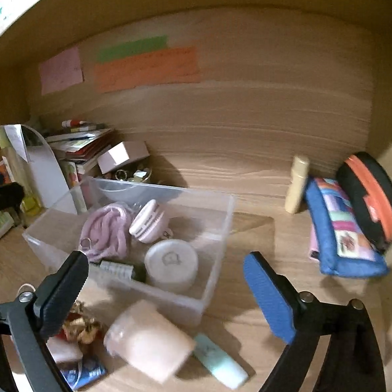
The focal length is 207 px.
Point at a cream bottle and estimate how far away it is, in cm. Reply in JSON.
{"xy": [296, 184], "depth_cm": 27.8}
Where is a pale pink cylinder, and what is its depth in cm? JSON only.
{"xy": [148, 340], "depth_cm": 13.7}
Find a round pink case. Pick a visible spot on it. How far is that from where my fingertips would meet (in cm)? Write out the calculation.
Where the fingertips would meet: at (167, 257), depth ≈ 12.9 cm
Round pink case: at (150, 222), depth ≈ 26.6 cm
Forward = object depth - fingertip depth = 26.6 - 12.9 = 13.7 cm
Right of the fingertips ≈ -2.1 cm
Down from the fingertips ≈ -0.7 cm
Total distance = √(forward² + right² + down²) = √(13.7² + (-2.1)² + (-0.7)²) = 13.9 cm
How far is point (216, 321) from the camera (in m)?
0.196
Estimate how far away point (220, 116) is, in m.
0.317
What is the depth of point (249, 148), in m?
0.330
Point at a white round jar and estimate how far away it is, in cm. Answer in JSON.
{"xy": [171, 264], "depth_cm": 23.4}
